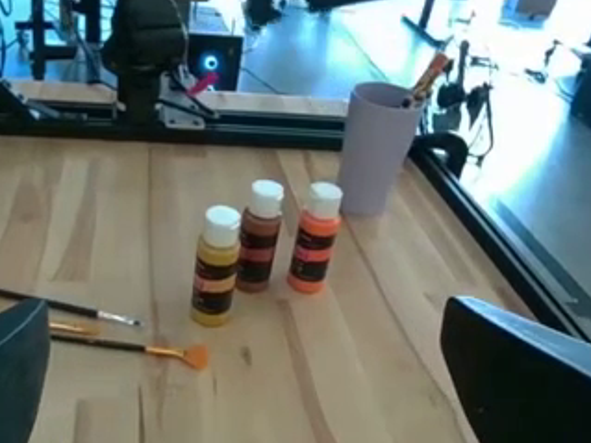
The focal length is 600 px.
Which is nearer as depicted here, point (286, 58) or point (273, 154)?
point (273, 154)

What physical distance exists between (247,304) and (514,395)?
436 mm

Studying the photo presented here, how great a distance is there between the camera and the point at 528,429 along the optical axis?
0.094m

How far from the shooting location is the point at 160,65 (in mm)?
706

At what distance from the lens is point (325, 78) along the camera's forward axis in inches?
129.40

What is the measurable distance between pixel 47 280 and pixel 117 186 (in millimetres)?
177

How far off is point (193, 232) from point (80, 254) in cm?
11.6

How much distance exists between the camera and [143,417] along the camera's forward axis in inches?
15.80

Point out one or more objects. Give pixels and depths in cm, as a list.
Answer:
- purple cup [375,149]: 64.3 cm

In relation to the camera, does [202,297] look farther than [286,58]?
No

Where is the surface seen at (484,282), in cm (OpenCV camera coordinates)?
(18.1, 6.0, 61.9)

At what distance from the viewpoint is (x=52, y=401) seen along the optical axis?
1.296 ft

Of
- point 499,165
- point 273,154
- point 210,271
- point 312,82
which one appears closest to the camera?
point 210,271

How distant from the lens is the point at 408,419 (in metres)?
0.449

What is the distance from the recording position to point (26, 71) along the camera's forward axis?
272.8 cm

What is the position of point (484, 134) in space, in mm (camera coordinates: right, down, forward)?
(862, -406, 2961)

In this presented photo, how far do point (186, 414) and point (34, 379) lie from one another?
0.338 metres

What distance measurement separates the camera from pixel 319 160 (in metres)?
0.786
